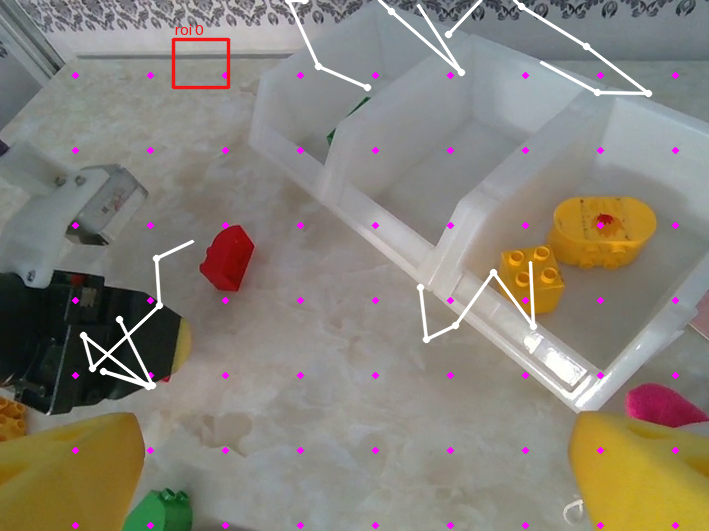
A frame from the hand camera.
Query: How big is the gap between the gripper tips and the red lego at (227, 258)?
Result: Around 28.2 centimeters to the red lego at (227, 258).
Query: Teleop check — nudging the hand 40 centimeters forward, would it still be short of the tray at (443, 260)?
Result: No
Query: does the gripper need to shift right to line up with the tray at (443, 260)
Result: Yes
